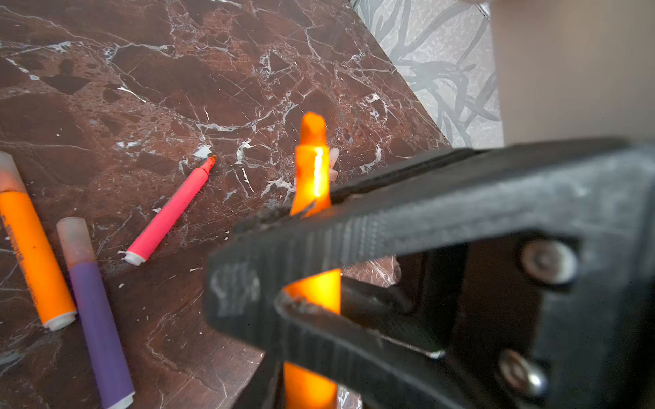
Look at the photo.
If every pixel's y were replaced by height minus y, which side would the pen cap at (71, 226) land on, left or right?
left
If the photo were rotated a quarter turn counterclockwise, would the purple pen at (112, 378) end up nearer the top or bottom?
bottom
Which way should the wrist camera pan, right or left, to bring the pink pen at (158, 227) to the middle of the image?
left
